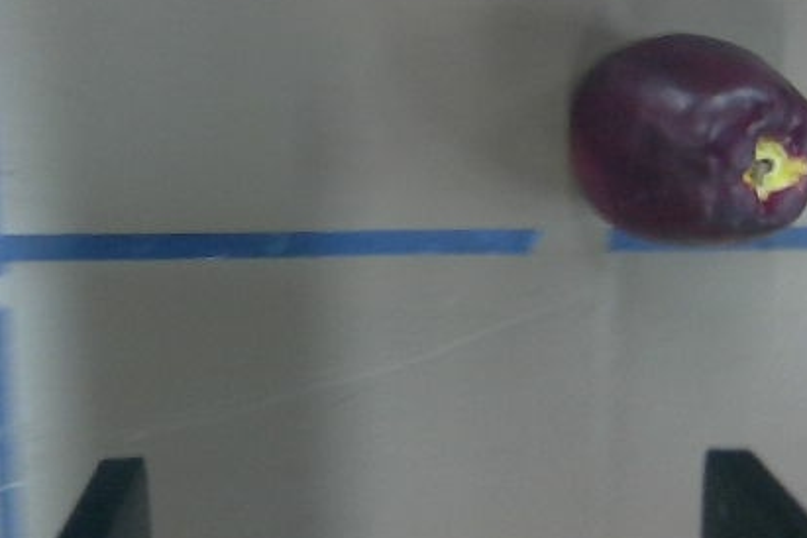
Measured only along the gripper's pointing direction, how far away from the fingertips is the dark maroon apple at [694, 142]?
13.5 cm
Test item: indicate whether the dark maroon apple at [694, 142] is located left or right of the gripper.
Right
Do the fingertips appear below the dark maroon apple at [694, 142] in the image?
Yes
